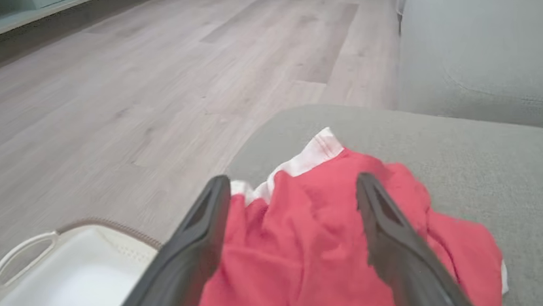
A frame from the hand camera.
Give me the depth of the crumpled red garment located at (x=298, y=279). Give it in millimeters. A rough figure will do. 179 mm
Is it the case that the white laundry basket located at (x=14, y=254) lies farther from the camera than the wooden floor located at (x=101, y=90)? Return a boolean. False
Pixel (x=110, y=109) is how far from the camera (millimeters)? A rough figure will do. 1164 mm
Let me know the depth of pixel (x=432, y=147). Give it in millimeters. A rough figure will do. 329 mm
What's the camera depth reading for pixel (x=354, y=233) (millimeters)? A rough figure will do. 189 mm
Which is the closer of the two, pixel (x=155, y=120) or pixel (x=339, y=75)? Pixel (x=155, y=120)
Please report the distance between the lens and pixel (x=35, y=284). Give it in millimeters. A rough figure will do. 522 mm
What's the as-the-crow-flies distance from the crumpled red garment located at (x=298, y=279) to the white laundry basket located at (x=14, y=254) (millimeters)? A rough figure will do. 540 mm
